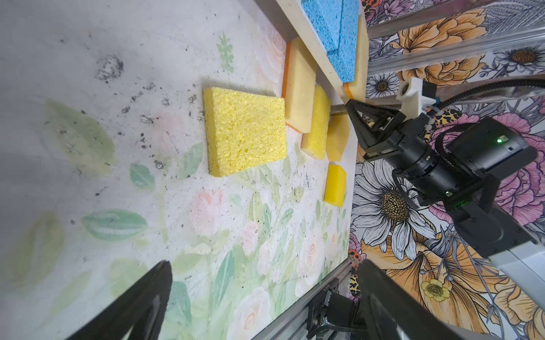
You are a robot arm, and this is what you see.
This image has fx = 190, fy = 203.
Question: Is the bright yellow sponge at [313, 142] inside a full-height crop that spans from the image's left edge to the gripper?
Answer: no

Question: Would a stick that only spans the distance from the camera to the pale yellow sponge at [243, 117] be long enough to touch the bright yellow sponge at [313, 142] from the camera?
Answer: no

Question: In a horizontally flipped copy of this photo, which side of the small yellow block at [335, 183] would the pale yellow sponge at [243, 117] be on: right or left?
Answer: right

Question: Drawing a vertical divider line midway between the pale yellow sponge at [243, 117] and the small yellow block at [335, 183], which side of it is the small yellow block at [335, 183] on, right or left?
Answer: right

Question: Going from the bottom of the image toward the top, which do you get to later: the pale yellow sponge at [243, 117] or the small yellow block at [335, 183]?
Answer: the pale yellow sponge

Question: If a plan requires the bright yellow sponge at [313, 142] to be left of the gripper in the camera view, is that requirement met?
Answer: no

